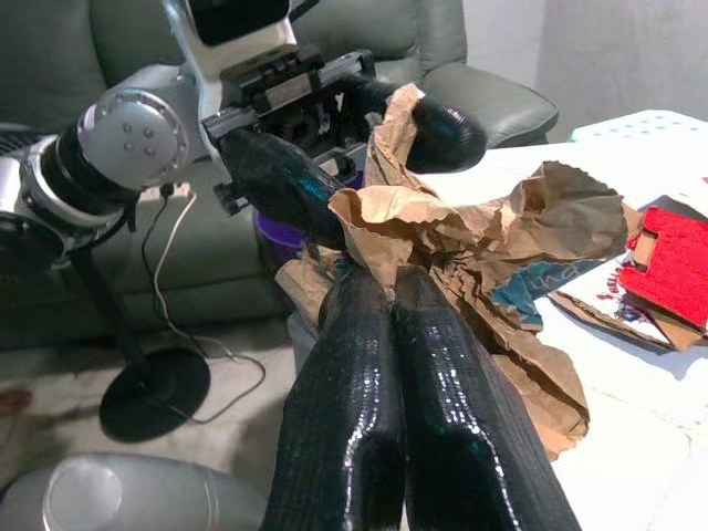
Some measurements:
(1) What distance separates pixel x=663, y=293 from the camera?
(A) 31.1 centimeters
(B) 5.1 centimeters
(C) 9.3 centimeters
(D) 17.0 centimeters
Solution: A
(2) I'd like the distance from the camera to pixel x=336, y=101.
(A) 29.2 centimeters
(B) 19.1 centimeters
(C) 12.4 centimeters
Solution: B
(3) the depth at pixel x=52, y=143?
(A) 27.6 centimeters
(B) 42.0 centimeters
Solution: A
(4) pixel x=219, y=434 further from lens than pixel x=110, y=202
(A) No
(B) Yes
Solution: B
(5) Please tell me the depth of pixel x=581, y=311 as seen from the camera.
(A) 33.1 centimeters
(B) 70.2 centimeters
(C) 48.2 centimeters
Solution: A
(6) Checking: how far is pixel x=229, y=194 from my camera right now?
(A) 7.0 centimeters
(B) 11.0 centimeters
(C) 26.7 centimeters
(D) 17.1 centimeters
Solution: D
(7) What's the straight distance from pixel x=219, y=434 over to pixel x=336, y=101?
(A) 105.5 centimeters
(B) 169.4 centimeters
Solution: A
